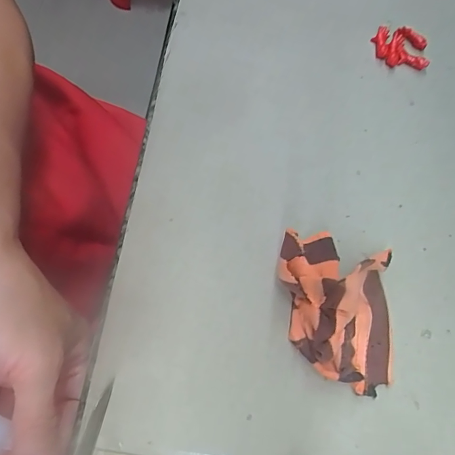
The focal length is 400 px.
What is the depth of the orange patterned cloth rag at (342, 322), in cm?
20.4
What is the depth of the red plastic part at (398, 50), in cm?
27.0
